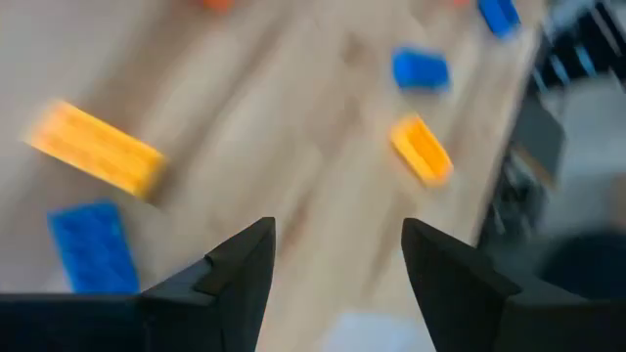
**What's the sideways direction that gets the gripper clear of the blue block near (85, 225)?**
right

**Can you tell me whether the orange block near (414, 140) is more than 49 centimetres from the gripper's fingertips in a straight line? True or false?**
false

**To reach where the orange block near (414, 140) sits, must the yellow block near (70, 135) move closer to the camera or farther from the camera?**
farther

**The orange block near (414, 140) is fixed in place; which horizontal direction should the yellow block near (70, 135) be shifted to reach it?**
right

**Would you say the orange block near (414, 140) is farther from the viewer than the blue block near (85, 225), or closer to the viewer?**
farther

**Which way, up or down in the image, would the blue block near (85, 225) have to slide to end up at the orange block near (414, 140)?**
up

**In the image, does the yellow block near (70, 135) appear up or down from the blue block near (85, 225)?**
up

